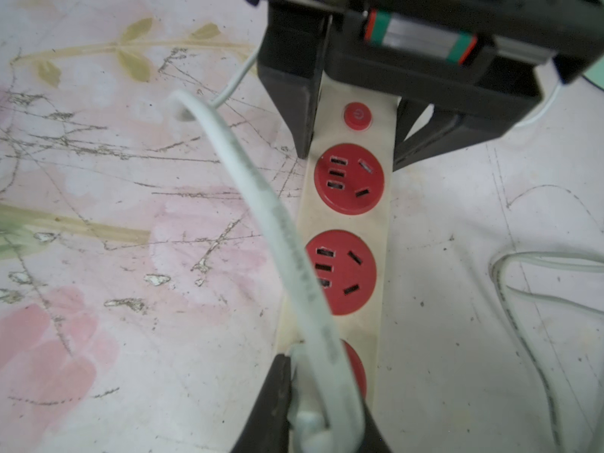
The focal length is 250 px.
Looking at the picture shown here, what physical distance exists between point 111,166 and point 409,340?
19.8 centimetres

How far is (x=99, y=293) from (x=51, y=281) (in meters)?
0.025

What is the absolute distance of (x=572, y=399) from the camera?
0.147 metres

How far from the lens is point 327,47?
0.090 meters

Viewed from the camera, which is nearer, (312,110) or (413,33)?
(413,33)

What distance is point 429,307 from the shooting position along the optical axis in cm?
15.0

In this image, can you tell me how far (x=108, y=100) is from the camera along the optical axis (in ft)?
0.525

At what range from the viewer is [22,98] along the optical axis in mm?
155

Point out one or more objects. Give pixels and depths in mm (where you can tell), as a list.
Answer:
- white plug (312, 425): 65 mm
- cream power strip (384, 236)

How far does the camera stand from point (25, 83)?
0.157m

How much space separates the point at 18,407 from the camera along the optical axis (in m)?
0.121

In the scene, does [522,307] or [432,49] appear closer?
[432,49]

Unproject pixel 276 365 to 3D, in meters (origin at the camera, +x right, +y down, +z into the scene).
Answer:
(-0.008, 0.040, 0.079)

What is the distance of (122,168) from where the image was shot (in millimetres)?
151

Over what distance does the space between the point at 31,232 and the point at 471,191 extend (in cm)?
26.5

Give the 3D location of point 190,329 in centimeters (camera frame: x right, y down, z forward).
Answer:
(-5.9, 5.0, 13.5)

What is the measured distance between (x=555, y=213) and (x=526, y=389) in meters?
0.111

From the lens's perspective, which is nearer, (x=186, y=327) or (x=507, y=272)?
(x=186, y=327)
